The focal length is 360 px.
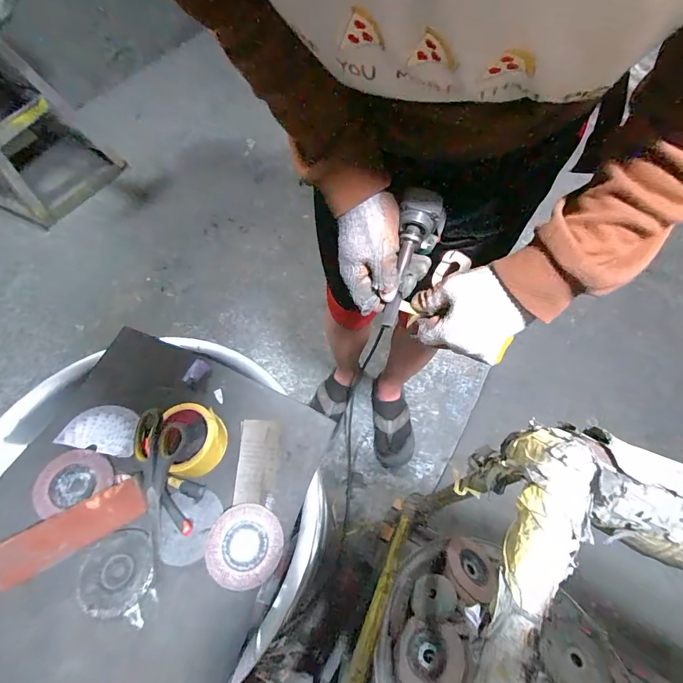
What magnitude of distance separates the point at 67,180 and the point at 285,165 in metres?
0.75

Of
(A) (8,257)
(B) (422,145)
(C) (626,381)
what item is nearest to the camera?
(B) (422,145)

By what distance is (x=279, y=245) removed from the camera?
1.22 metres

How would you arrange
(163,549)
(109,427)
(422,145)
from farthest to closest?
(109,427), (163,549), (422,145)

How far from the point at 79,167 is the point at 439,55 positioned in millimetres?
1483

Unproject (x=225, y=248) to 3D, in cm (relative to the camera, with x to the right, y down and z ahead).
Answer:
(-38.6, -30.8, 120.6)

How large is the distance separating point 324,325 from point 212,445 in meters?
0.63

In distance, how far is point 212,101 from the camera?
1.55 m

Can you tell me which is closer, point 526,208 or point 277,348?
point 526,208

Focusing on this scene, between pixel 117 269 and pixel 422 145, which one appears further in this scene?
pixel 117 269

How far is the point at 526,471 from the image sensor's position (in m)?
0.20

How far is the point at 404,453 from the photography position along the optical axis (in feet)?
2.94

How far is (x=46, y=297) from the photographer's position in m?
1.07

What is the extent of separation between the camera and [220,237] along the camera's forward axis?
123.6 cm

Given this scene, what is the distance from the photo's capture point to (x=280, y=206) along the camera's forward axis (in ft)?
4.24

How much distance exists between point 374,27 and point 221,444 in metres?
0.47

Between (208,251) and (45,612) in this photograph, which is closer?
(45,612)

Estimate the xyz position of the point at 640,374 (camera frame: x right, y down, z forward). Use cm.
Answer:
(84.2, 9.3, 102.2)

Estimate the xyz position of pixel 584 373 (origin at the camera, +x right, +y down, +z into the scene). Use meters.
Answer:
(0.682, 0.089, 1.016)

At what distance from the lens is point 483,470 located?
0.988 ft

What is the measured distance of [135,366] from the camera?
1.890 feet

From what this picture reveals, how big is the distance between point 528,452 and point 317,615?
0.74 metres

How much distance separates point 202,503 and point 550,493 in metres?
0.43
